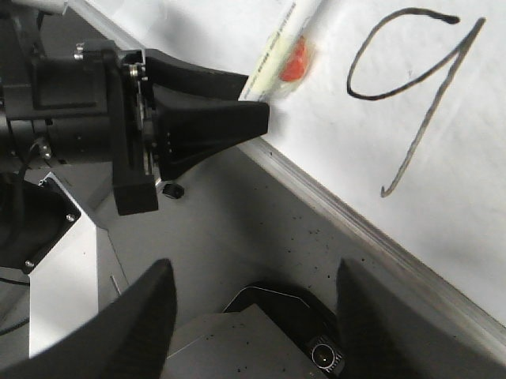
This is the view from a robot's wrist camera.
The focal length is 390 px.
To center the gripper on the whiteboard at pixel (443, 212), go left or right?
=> right
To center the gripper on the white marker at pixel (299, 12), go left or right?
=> right
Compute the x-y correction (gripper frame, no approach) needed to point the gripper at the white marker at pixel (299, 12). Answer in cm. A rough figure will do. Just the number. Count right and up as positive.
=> 3, 8
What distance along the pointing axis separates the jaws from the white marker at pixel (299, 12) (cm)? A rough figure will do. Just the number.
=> 14
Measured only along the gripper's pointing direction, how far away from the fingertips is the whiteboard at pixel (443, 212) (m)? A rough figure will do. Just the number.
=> 0.09
